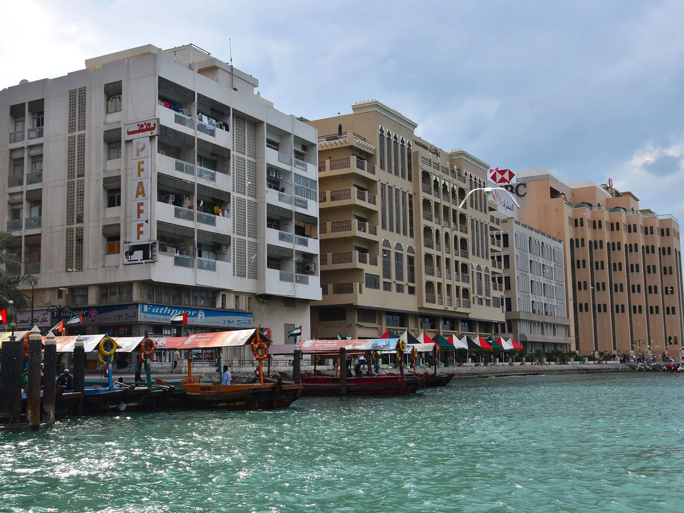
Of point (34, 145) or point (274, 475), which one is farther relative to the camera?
point (34, 145)

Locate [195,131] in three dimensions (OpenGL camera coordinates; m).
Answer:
(-10.64, 9.03, -55.90)

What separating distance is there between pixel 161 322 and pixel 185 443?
28170 mm

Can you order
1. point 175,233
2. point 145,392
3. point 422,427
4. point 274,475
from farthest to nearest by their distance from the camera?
point 175,233
point 145,392
point 422,427
point 274,475

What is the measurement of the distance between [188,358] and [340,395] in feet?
33.7

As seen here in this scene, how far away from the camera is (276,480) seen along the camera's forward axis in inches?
767

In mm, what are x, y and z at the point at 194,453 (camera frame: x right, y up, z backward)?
(-4509, -6040, -23612)

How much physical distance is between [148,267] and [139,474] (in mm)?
32605

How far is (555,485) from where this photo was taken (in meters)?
18.8

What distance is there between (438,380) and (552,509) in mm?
42491

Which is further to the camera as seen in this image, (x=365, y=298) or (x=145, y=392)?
(x=365, y=298)

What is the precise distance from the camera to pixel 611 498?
17.4 m

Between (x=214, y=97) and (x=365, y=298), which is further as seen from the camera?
(x=365, y=298)

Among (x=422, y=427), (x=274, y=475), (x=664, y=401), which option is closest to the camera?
(x=274, y=475)

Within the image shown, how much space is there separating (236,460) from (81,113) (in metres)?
40.2

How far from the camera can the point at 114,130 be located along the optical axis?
5394 cm

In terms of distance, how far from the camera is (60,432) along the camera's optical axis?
28.4m

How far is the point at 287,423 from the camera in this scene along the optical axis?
3185 centimetres

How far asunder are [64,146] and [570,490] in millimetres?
47508

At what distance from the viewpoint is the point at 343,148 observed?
74193 mm

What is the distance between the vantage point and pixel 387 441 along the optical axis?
1036 inches

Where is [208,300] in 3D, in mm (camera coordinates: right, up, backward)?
(-10003, -3290, -57934)

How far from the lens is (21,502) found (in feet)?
56.9
